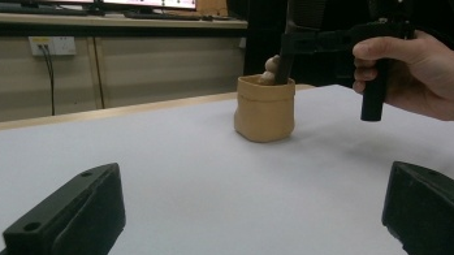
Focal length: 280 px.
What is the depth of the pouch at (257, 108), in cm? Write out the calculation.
Physical size ≈ 7.4 cm
Opposite edges: (237, 108), (293, 108)
Size in the image = 293 − 237 = 56 px
Distance = focal length × physical size / size in the image = 280 × 7.4 / 56 = 37.0 cm
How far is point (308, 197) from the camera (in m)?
0.278
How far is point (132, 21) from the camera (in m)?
1.289
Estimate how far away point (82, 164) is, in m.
0.303
